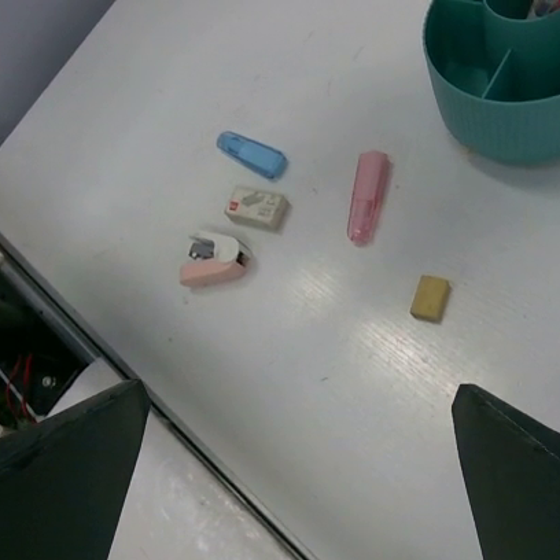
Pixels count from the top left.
Question: Does the round teal container located at (527, 88) appear on the left or right relative to the tool tip?
Answer: right

Question: Along the gripper's pointing direction, would the round teal container located at (527, 88) lie beyond a 0.4 m advance? True or false?
Answer: False

